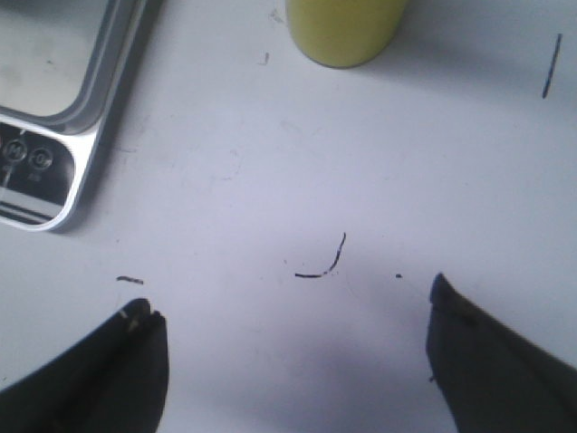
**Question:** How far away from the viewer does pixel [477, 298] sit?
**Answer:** Maybe 243 mm.

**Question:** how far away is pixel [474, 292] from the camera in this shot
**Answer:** About 243 mm from the camera.

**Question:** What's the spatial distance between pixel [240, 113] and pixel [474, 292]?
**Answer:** Somewhere around 162 mm.

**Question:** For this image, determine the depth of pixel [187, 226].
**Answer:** Looks like 249 mm.

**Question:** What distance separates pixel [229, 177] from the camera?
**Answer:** 250 mm, roughly.

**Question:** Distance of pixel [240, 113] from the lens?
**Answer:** The depth is 253 mm.

